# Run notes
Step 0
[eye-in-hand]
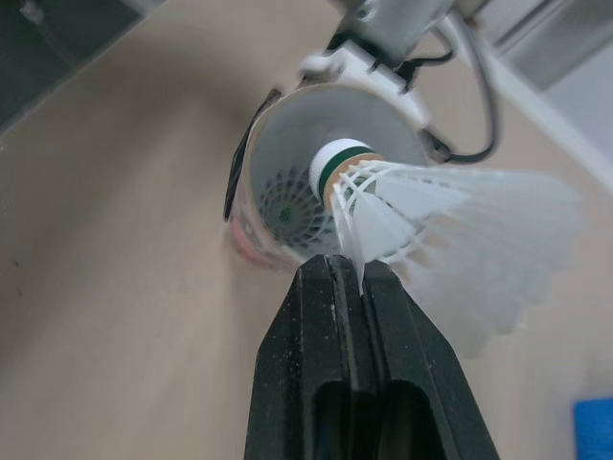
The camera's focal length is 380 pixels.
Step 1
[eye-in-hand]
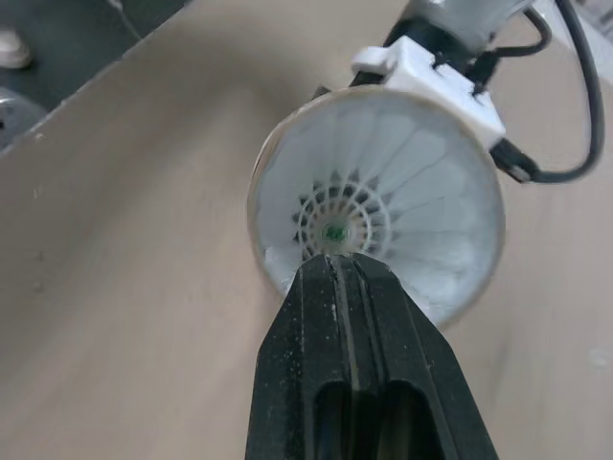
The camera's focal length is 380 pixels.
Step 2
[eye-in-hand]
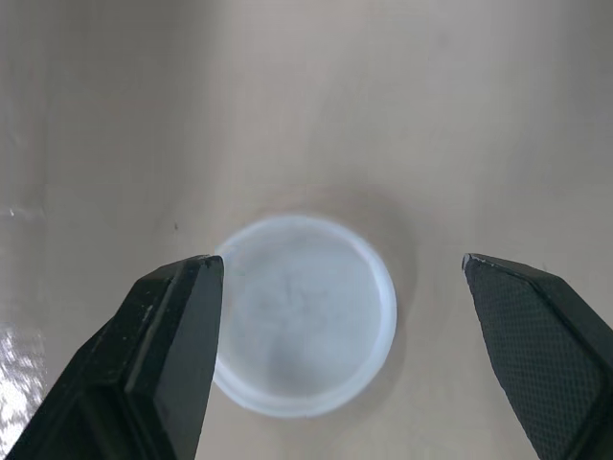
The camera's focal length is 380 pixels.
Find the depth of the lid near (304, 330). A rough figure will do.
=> It's 5 inches away.
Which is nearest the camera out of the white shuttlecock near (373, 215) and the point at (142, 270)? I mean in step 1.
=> Closer: the white shuttlecock near (373, 215)
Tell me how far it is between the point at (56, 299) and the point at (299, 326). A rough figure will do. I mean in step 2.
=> They're about 3 inches apart.
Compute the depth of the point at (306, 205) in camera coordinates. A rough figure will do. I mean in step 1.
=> I'd say 5 inches.
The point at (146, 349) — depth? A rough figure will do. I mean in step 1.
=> The point at (146, 349) sits about 7 inches away.
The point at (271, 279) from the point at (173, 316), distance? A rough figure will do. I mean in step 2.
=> Looks like 2 inches.
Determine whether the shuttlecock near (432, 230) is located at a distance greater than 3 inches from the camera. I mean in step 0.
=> yes
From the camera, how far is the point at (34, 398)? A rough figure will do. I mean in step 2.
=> I'd estimate 5 inches.
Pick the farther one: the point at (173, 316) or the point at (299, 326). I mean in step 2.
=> The point at (299, 326).
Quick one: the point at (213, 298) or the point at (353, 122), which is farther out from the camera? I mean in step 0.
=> I think the point at (213, 298).
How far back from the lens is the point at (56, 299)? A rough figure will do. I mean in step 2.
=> The point at (56, 299) sits about 5 inches away.
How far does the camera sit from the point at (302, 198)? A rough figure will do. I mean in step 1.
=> It's about 5 inches away.
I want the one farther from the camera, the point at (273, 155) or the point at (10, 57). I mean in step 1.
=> Probably the point at (10, 57).
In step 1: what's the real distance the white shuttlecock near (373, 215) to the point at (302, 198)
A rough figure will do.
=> Just about 1 inch.
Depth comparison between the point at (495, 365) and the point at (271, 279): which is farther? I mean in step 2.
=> The point at (271, 279), by depth.
